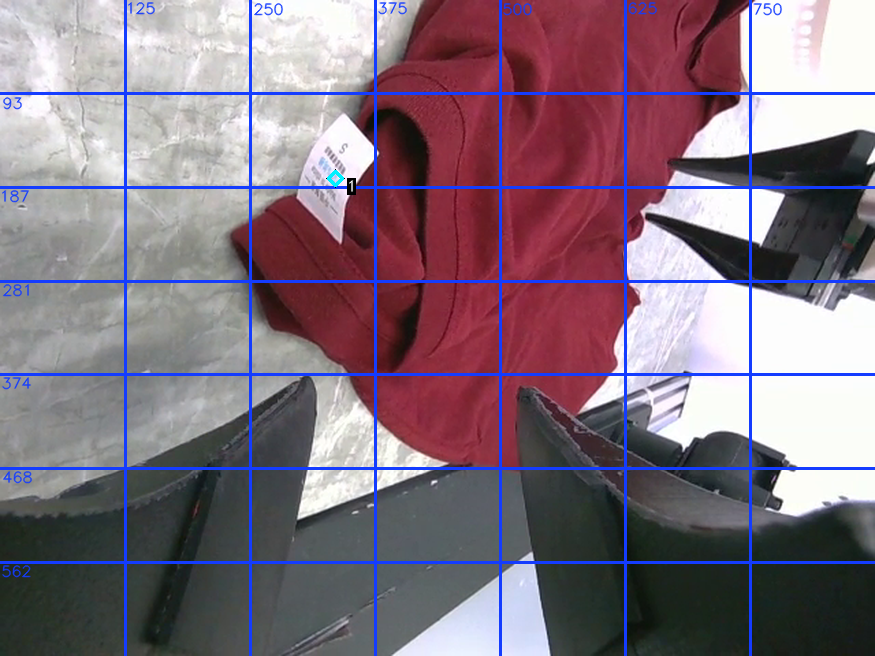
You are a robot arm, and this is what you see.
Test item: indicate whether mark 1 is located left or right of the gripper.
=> Left.
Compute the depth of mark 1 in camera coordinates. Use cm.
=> Roughly 16.6 cm.
